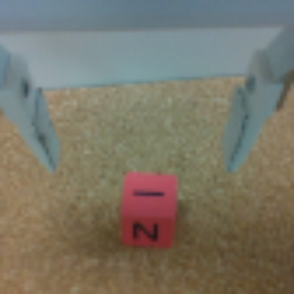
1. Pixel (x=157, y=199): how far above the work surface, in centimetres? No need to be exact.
4 centimetres
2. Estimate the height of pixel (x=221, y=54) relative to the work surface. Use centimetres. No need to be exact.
2 centimetres
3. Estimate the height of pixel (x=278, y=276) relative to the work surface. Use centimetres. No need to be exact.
0 centimetres
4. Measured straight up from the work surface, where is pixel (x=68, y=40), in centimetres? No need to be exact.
4 centimetres
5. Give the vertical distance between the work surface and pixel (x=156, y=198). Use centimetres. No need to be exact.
4 centimetres
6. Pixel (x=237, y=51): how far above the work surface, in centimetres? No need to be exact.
2 centimetres
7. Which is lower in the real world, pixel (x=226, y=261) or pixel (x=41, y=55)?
Pixel (x=226, y=261)
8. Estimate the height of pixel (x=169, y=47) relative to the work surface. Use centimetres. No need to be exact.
3 centimetres
